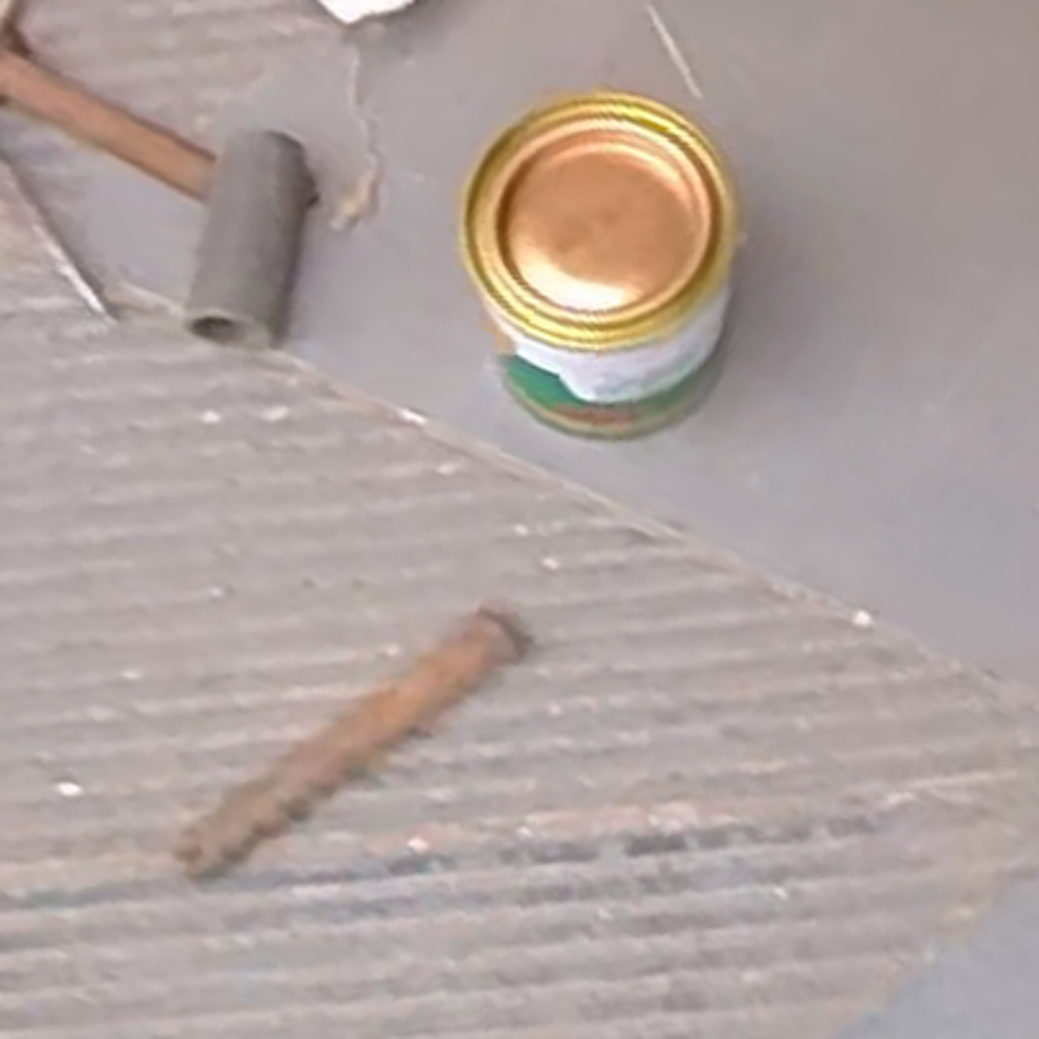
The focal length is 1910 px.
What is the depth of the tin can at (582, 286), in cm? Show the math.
Opposite edges: (598, 93), (598, 437)
Physical span ≈ 7.2 cm
Apparent span = 437 − 93 = 344 px
Depth = focal length × physical span ÷ apparent span = 1910 × 7.2 ÷ 344 = 40.0 cm
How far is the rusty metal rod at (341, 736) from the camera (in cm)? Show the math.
Opposite edges: (183, 866), (517, 620)
Physical span ≈ 8.7 cm
Apparent span = √((517 − 183)² + (866 − 620)²) = 415 px
Depth = focal length × physical span ÷ apparent span = 1910 × 8.7 ÷ 415 = 40.0 cm
